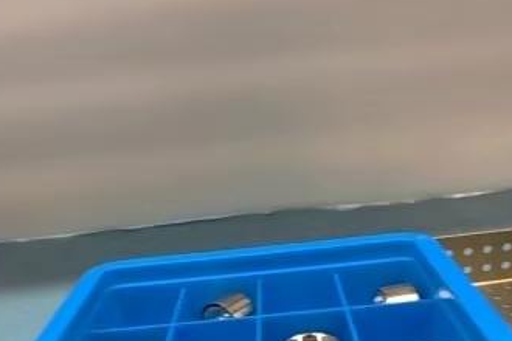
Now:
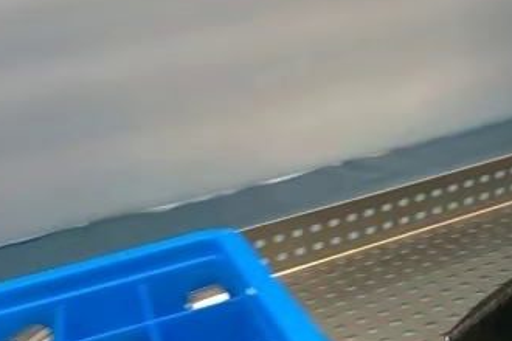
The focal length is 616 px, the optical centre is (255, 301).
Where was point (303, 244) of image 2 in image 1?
[490, 261]
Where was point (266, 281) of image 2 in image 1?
[464, 288]
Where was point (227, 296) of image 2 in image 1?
[417, 297]
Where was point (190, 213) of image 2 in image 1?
[372, 215]
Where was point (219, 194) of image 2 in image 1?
[402, 202]
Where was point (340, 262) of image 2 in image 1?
out of view
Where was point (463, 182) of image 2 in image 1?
out of view
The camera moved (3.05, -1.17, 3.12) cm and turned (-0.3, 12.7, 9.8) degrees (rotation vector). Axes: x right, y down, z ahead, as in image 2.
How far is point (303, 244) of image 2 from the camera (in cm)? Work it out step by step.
Match in image 1: (490, 261)
Lens distortion: small
With the camera's turn undone = (490, 261) rotated by (0.3, -12.7, -9.8) degrees = (335, 234)
Shift in x = 335 - 303 = 32 px
Pixels from centre = 335 - 255 = 80 px
Depth = (focal length * move right - pixels from centre * move ahead) / shift = (616 * 3.05 - 80 * 3.12) / 32 = (1878.8 - 249.6) / 32 = 1629.2 / 32 = 50.9 cm
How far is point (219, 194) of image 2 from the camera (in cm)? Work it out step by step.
Match in image 1: (402, 202)
Lens distortion: small
With the camera's turn undone = (402, 202) rotated by (0.3, -12.7, -9.8) degrees = (245, 190)
Shift in x = 245 - 219 = 26 px
Pixels from centre = 245 - 255 = -10 px
Depth = (focal length * move right - pixels from centre * move ahead) / shift = (616 * 3.05 - (-10) * 3.12) / 26 = (1878.8 - (-31.2)) / 26 = 1910 / 26 = 73.5 cm
